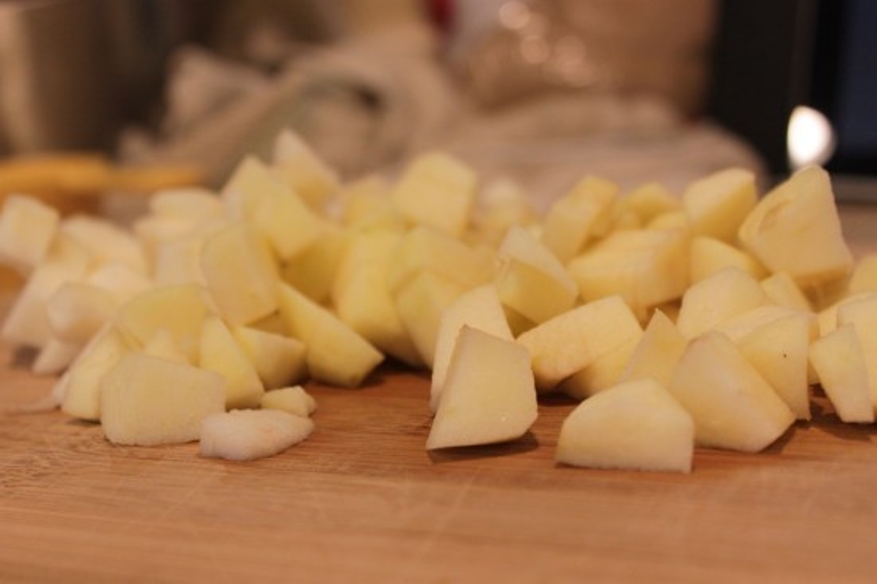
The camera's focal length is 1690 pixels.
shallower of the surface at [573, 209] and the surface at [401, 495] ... surface at [401, 495]
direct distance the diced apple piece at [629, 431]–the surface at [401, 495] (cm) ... 4
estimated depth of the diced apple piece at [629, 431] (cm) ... 26
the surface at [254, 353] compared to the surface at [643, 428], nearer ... surface at [643, 428]
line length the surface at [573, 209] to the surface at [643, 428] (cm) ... 7
